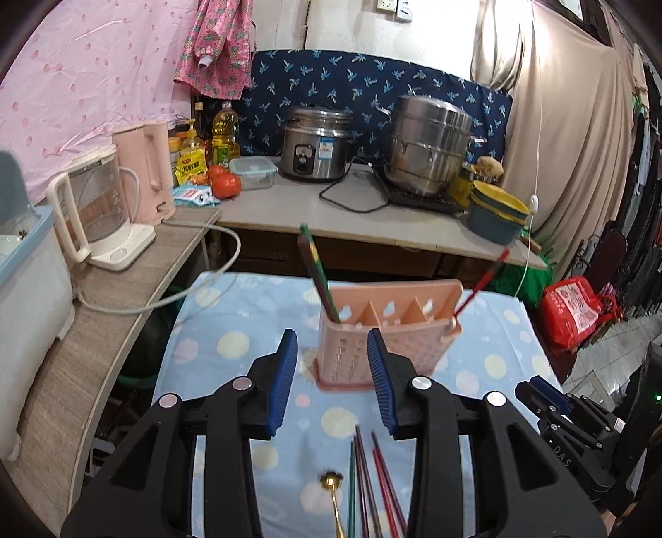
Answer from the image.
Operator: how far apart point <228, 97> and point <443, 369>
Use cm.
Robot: 113.6 centimeters or so.
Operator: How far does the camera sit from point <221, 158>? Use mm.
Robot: I'd say 808 millimeters.
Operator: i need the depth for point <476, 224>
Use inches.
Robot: Roughly 28.7 inches from the viewpoint.
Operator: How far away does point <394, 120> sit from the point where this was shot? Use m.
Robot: Point <394, 120> sits about 0.713 meters away.
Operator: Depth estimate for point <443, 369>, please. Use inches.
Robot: Roughly 14.4 inches from the viewpoint.
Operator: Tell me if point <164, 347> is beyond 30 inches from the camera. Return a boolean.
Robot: False
